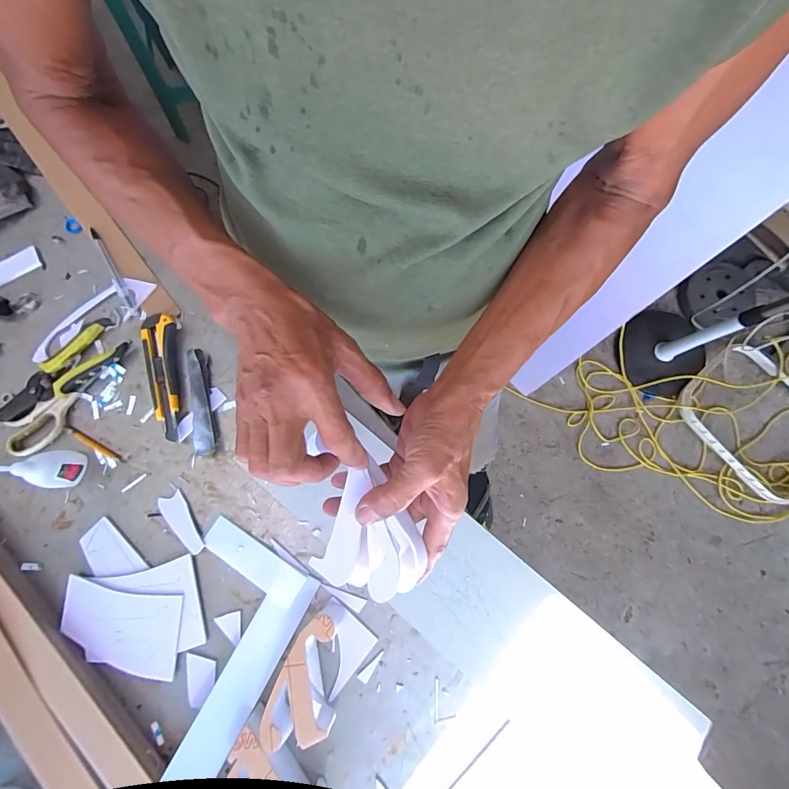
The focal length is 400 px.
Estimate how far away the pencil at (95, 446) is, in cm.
50.6
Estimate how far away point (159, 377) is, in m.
0.505
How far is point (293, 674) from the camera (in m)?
0.410
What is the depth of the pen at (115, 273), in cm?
54.3
